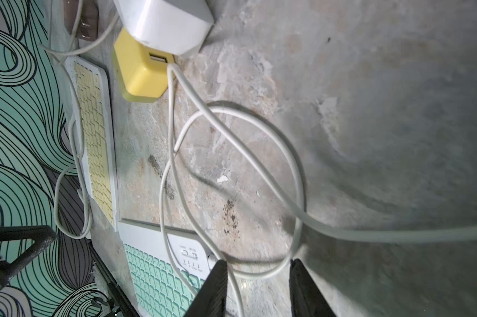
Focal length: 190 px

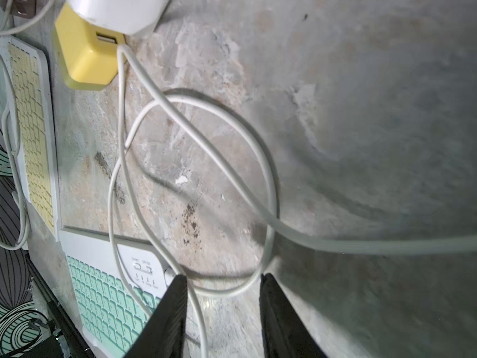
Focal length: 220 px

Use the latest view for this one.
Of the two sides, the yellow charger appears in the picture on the left.
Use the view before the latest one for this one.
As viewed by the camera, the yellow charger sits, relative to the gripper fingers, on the left.
